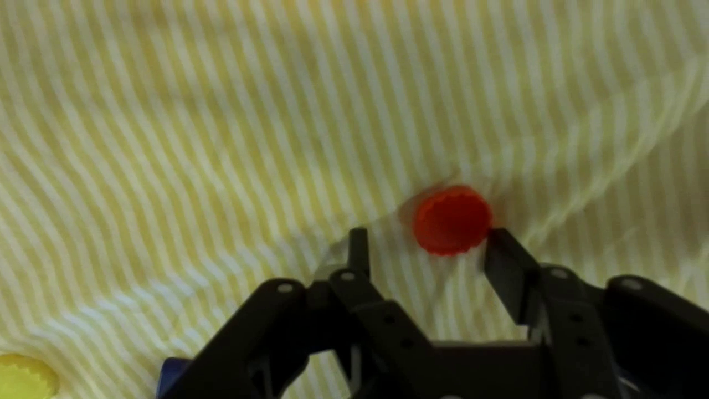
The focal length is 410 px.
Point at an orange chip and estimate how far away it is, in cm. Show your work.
Position in the image: (452, 220)
Opposite edges: (416, 239), (486, 204)
Span in pixels = sqrt((486 - 416)**2 + (239 - 204)**2) = 78 px
Physical span ~ 3.1 cm
Depth = focal length * physical span / span in pixels = 410 * 3.1 / 78 = 16.3 cm
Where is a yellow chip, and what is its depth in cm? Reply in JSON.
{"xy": [25, 378], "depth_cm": 18.4}
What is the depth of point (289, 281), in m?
0.119
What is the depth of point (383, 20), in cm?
14.4
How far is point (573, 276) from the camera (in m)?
0.124
